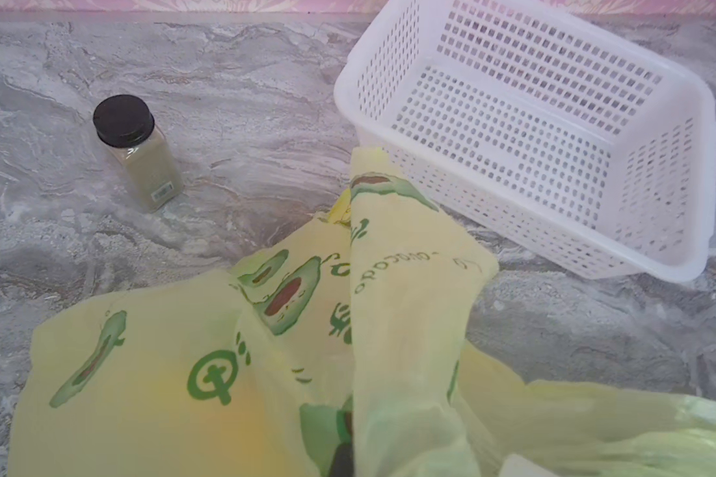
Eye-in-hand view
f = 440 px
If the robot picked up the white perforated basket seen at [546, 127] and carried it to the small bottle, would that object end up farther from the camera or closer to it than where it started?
closer
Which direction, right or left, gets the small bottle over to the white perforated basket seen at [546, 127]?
right
